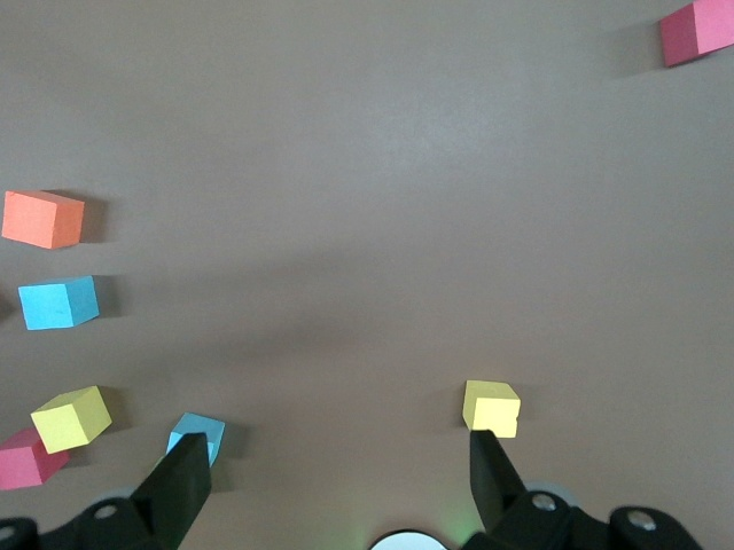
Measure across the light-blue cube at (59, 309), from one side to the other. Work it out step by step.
Real size ≈ 6.3 cm
Edge pixels: (55, 280), (63, 328)
Apparent size = √((63 − 55)² + (328 − 280)²) = 49 px
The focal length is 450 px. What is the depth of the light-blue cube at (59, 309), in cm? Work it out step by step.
Distance from the camera = focal length × real size ÷ apparent size = 450 × 6.3 ÷ 49 = 57.9 cm
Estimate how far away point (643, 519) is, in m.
0.095
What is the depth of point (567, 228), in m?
0.624
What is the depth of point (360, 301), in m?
0.639
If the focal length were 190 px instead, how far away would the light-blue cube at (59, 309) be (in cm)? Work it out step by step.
Distance from the camera = focal length × real size ÷ apparent size = 190 × 6.3 ÷ 49 = 24.4 cm
